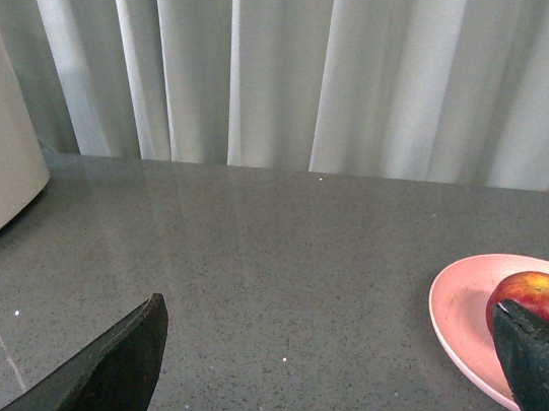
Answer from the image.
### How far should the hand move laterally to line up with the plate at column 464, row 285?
right by 19 cm

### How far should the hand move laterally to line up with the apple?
right by 22 cm

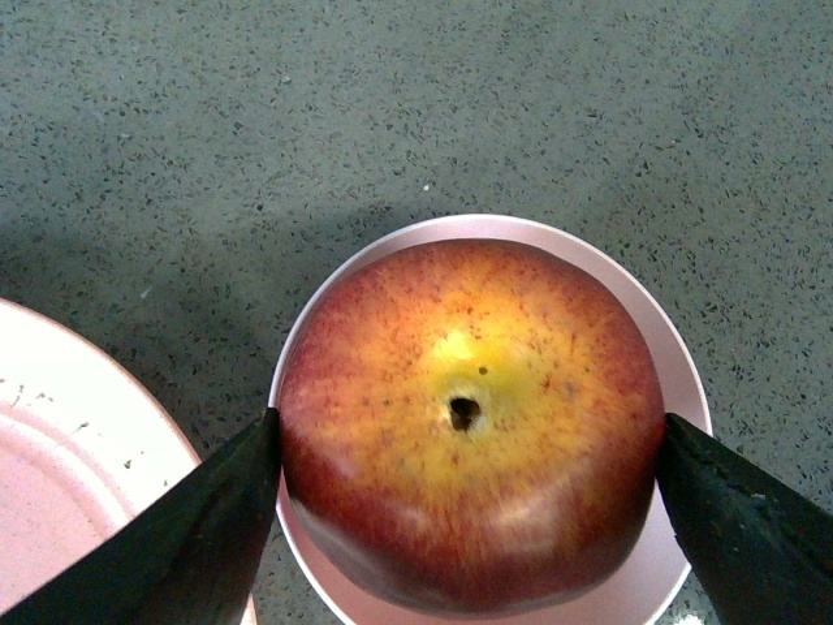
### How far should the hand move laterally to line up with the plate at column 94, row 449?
left by 10 cm

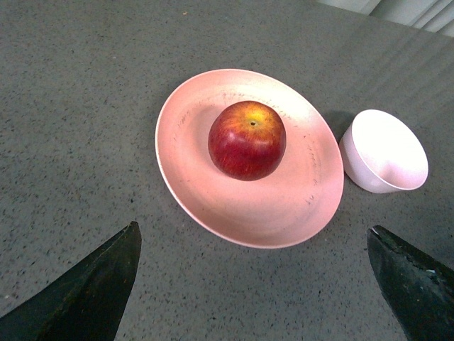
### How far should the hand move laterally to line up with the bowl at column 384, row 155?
right by 22 cm

